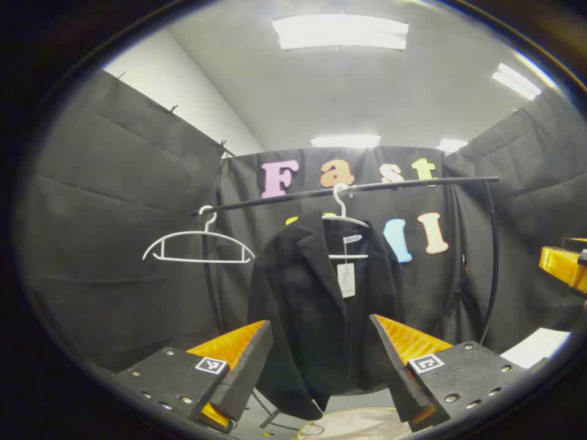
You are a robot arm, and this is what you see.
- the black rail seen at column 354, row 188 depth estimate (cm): 55
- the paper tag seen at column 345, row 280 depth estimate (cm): 54
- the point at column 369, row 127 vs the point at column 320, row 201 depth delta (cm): 123
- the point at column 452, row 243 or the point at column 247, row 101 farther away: point at column 247, row 101
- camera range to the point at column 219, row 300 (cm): 127
